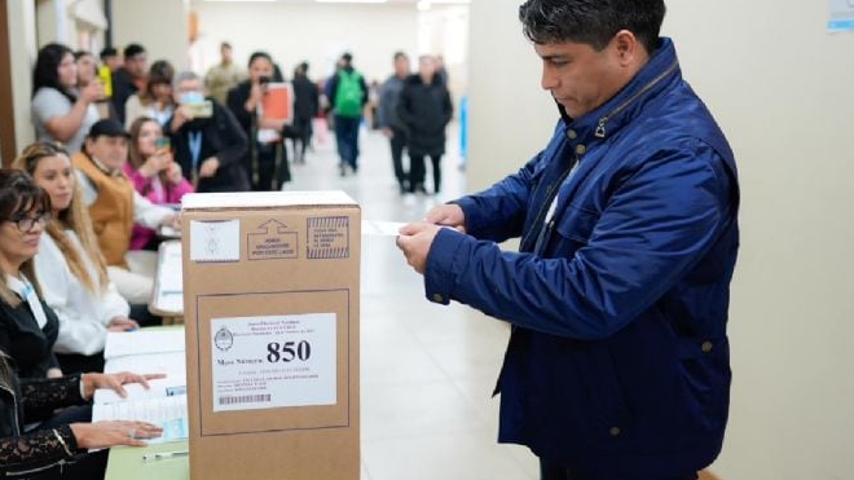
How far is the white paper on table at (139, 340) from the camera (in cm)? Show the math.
Edges: (104, 345), (184, 337)
Physical span ≈ 21.6 cm
Span in pixels = sqrt((184 - 104)^2 + (345 - 337)^2) = 80 px
Focal length ≈ 790 px
Distance from the camera = focal length * physical span / span in pixels = 790 * 21.6 / 80 = 213.3 cm
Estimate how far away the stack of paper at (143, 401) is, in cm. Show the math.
Edges: (152, 327), (152, 444)
Physical span ≈ 27.7 cm
Span in pixels = 444 - 327 = 117 px
Distance from the camera = focal length * physical span / span in pixels = 790 * 27.7 / 117 = 187.0 cm
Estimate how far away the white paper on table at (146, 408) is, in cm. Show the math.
Edges: (91, 416), (187, 408)
Physical span ≈ 20.7 cm
Span in pixels = sqrt((187 - 91)^2 + (416 - 408)^2) = 96 px
Distance from the camera = focal length * physical span / span in pixels = 790 * 20.7 / 96 = 170.3 cm
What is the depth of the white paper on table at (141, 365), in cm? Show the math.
Edges: (104, 370), (185, 365)
Physical span ≈ 20.4 cm
Span in pixels = sqrt((185 - 104)^2 + (370 - 365)^2) = 81 px
Distance from the camera = focal length * physical span / span in pixels = 790 * 20.4 / 81 = 199.0 cm
